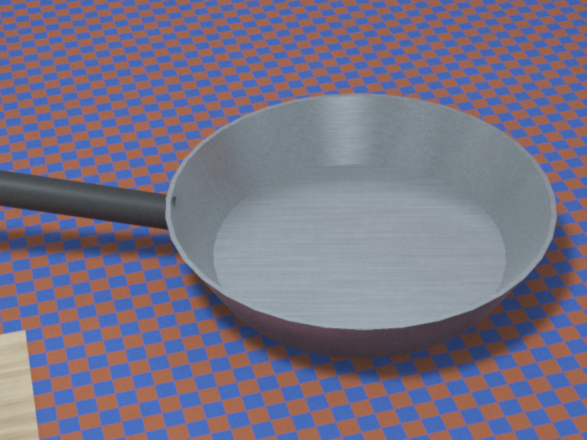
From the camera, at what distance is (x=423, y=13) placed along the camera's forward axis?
1.050 metres

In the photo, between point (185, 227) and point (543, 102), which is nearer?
point (185, 227)

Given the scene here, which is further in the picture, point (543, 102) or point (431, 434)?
point (543, 102)

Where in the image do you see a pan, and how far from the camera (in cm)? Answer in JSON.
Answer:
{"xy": [341, 220], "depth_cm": 82.3}

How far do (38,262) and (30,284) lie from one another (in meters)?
0.022

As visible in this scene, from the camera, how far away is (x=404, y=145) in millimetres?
865

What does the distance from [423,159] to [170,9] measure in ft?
1.024

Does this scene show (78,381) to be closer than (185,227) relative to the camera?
Yes

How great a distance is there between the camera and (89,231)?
826mm

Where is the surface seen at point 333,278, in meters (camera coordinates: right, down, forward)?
(0.025, 0.036, 0.777)

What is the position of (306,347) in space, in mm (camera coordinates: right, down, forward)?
(8, 74, 724)

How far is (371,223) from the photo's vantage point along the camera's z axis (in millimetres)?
820

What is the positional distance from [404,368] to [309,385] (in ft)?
0.184

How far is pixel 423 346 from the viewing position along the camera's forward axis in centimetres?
72.2

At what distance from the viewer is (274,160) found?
0.859m

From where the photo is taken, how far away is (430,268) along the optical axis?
0.783 metres

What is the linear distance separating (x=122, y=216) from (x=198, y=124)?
16.9cm

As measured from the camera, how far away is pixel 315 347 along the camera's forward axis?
720mm
